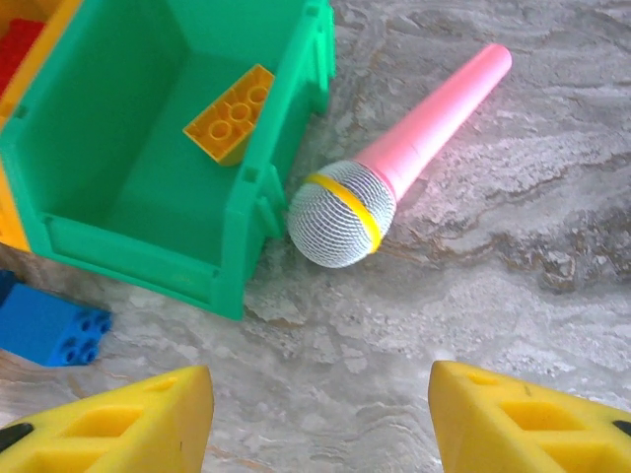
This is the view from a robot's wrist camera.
the yellow brick at pixel column 229, row 111 vs the green bin at pixel column 148, row 251 nearest fingers: The green bin.
the pink toy microphone at pixel column 394, row 168 distance along gripper axis: 12.5 centimetres.
the pink toy microphone at pixel column 394, row 168 in-plane TCP correction: 4.0 centimetres to the right / 1.9 centimetres up.
the blue brick at pixel column 49, row 325 sideways correction: 13.5 centimetres to the left.
